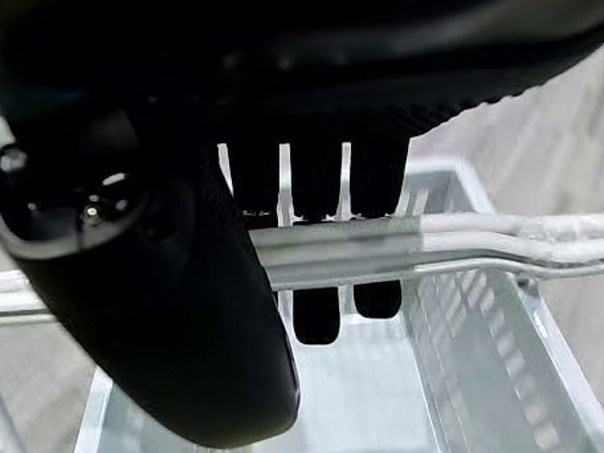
Which is farther from the spot the photo was taken from, point (126, 372) or point (447, 448)?
Point (447, 448) is further away.
Which is farther from the spot the photo was taken from, point (7, 282) or point (553, 149)?
Point (553, 149) is further away.
Which is farther from the spot the photo was taken from, point (20, 303) or point (182, 409)?
Point (20, 303) is further away.
Checking: how far is point (447, 448) from point (20, 303), in metres?
The distance is about 0.400 metres.
What's the depth to point (535, 240), in metres?
Roughly 0.120 metres from the viewpoint.
Tell me how far it is between point (182, 409) and point (553, 149). Answer in metres.
My estimate is 1.249 metres.
